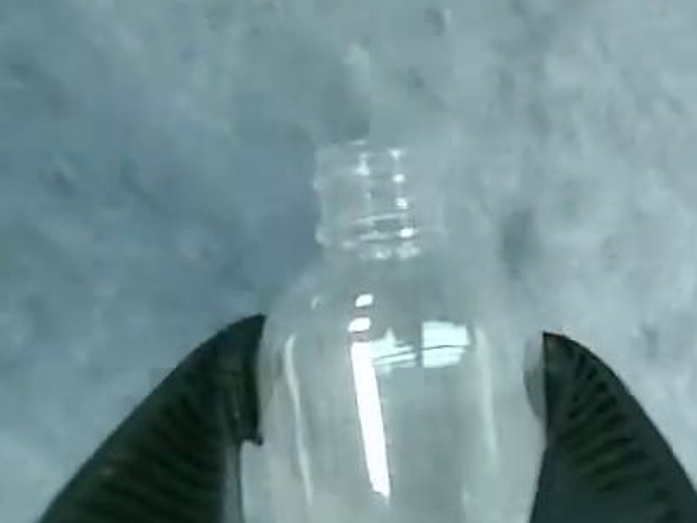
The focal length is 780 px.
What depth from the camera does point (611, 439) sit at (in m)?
0.099

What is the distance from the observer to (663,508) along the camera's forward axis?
88mm

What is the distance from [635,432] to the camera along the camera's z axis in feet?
0.324

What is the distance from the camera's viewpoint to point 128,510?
0.294 ft

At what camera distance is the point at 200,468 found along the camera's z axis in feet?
0.319

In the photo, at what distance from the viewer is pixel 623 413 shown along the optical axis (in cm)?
10.2
